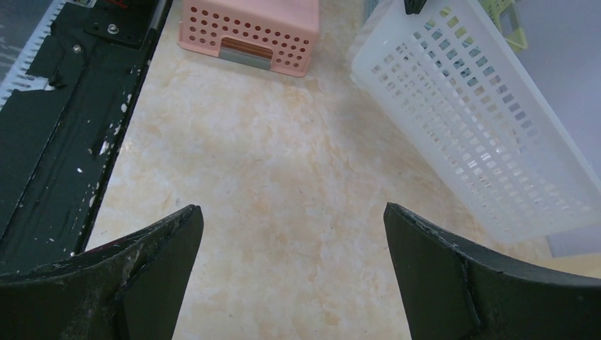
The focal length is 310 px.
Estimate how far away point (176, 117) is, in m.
0.405
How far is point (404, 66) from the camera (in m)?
0.276
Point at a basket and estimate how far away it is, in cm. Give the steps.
Position in the image: (439, 70)
Opposite edges: (431, 164), (530, 77)
Size in the image = √((530 − 431)² + (164 − 77)²) = 132 px
Real size ≈ 11.7 cm
Depth = focal length × real size ÷ size in the image = 310 × 11.7 ÷ 132 = 27.5 cm
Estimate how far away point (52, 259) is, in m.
0.297
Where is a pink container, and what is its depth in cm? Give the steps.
Position in the image: (264, 28)
Opposite edges: (179, 38), (317, 38)
Size in the image = 317 − 179 = 138 px
Real size ≈ 20.2 cm
Depth = focal length × real size ÷ size in the image = 310 × 20.2 ÷ 138 = 45.4 cm
